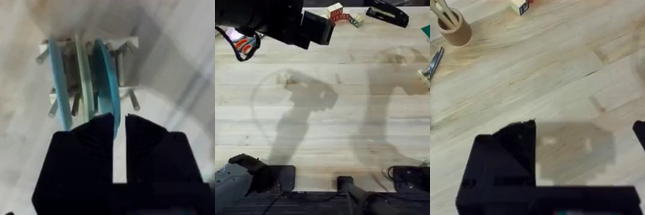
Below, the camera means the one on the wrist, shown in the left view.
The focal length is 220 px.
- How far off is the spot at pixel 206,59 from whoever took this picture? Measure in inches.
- That's 12.0 inches.
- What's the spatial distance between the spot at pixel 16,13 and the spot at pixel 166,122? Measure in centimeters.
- About 26.2 centimeters.
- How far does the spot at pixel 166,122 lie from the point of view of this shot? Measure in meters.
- Approximately 0.348 meters.
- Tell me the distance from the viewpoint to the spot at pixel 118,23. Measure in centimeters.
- I'd estimate 28.3 centimeters.
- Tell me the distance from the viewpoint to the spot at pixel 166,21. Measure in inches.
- 11.2 inches or so.
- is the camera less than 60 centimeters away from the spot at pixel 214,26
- yes
